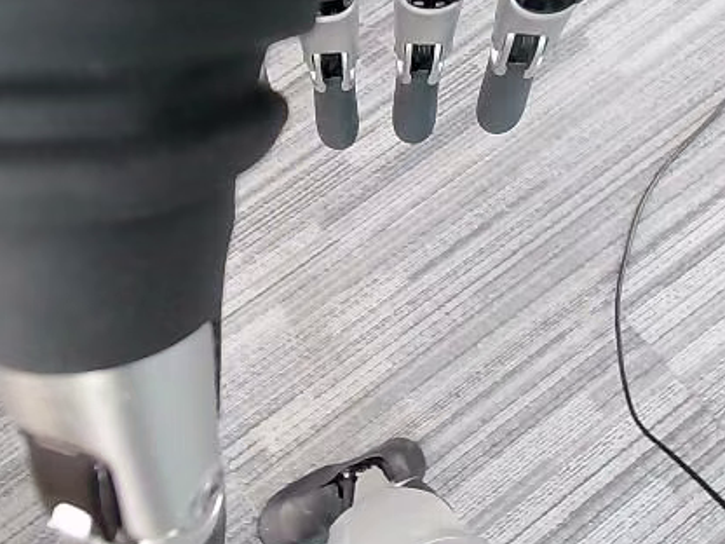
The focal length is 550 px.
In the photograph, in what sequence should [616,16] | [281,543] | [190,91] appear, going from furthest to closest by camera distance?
[616,16] > [281,543] > [190,91]

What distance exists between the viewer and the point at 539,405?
2.009ft

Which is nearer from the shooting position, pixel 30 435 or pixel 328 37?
pixel 30 435

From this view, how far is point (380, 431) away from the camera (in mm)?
596

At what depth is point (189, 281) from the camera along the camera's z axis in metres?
0.070

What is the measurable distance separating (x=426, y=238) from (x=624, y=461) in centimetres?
31.5

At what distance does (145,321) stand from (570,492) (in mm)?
624

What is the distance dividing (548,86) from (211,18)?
2.434 ft

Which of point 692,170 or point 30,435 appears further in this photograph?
point 692,170

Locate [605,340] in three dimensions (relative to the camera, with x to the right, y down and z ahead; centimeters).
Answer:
(26.1, 7.5, 63.3)

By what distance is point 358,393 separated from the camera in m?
0.611

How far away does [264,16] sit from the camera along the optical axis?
0.197 feet

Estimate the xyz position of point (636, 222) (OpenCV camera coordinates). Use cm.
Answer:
(31.1, -5.6, 67.7)

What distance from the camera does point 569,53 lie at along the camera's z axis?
74.5 cm

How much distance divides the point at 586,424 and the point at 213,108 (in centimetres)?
63.6

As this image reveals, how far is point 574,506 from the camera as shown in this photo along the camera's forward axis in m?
0.594

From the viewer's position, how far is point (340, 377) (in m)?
0.615

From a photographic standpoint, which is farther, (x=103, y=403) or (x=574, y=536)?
(x=574, y=536)

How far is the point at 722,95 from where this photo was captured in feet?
2.429

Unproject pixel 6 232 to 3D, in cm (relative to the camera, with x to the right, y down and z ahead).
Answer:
(-3.8, -0.4, 5.6)

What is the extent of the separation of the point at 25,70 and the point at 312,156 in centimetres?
64.9

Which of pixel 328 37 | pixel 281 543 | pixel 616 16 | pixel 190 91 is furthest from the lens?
pixel 616 16

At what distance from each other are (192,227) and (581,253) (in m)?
0.657
